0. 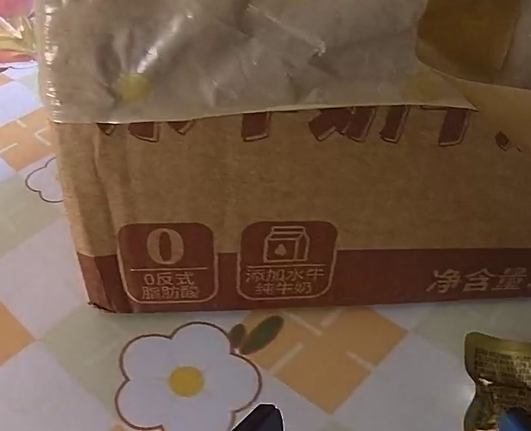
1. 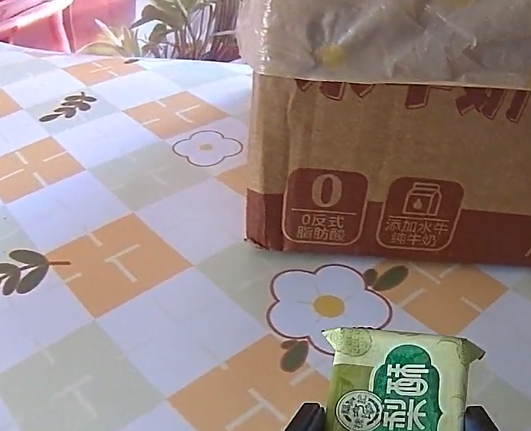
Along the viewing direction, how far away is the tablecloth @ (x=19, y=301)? 24.9 cm.
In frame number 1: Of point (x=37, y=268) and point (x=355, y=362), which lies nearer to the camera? Point (x=355, y=362).
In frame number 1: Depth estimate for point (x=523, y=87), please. 20.8 cm.
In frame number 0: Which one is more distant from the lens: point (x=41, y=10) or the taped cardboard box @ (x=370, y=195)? The taped cardboard box @ (x=370, y=195).
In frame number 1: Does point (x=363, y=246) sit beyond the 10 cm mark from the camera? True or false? True.
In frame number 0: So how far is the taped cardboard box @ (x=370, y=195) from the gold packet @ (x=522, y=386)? 10.2 cm.
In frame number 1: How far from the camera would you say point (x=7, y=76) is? 44.4 cm.
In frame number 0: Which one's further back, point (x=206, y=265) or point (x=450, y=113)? Point (x=206, y=265).
